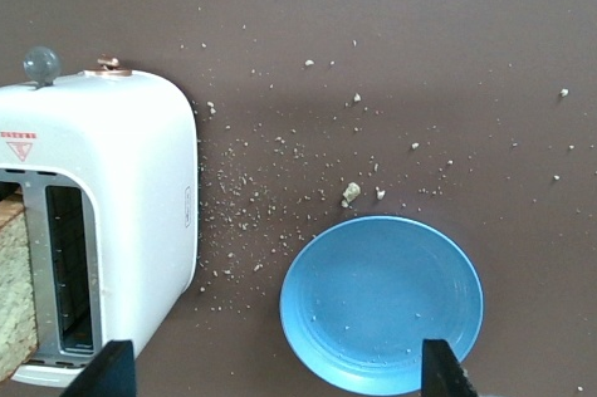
### Would a small move of the gripper to the camera's left take it farther from the toaster? Answer in JSON.
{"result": "no"}

### If an object at the centre and the toaster were listed from left to right, would the toaster be listed before or after the centre object? Answer in JSON.
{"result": "before"}

